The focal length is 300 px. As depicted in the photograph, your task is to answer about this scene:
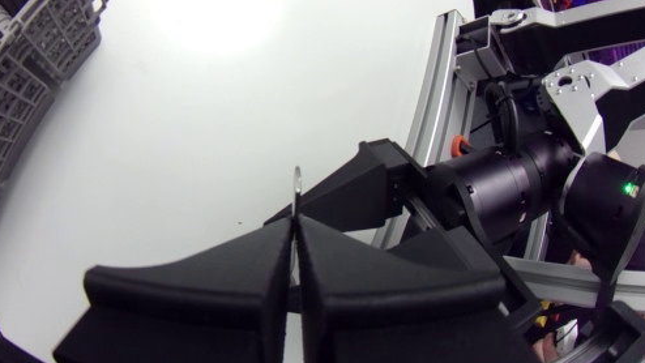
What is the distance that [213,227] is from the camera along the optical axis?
0.767 feet

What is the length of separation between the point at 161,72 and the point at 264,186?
0.132 m

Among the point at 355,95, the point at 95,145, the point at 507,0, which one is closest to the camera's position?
the point at 95,145

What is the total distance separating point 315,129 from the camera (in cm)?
28.2

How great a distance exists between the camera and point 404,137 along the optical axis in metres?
0.351

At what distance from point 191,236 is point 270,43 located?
0.614 feet

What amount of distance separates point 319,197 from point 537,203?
13.7 centimetres

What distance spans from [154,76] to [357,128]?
205mm

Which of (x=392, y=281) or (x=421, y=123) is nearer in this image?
(x=392, y=281)

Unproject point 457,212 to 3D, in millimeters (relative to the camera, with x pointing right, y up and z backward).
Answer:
(65, -16, -131)

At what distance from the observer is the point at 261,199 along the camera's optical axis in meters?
0.256

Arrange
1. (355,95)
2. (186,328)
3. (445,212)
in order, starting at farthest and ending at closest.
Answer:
(355,95)
(445,212)
(186,328)

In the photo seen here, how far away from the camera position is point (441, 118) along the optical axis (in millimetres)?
333

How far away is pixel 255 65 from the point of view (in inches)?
9.61

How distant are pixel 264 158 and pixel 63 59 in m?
0.183

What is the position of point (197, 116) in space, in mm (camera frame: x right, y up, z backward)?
(-101, 51, -221)

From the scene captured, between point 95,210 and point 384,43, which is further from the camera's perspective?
point 384,43

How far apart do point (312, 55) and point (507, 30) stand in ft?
0.758

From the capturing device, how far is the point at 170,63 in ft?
0.668

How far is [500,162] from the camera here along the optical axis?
148mm

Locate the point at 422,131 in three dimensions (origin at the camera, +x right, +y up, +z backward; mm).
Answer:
(120, 58, -337)

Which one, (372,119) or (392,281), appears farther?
(372,119)

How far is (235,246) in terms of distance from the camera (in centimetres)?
7.0
